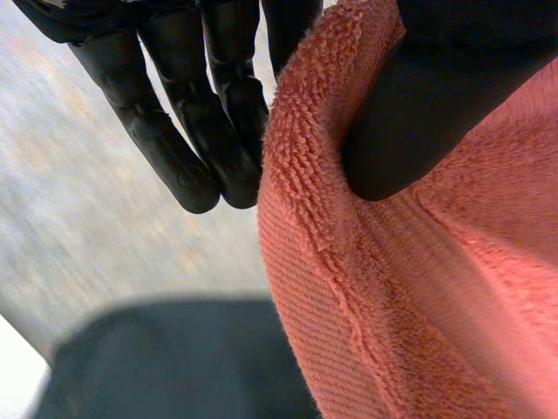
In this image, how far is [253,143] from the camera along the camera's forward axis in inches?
5.28
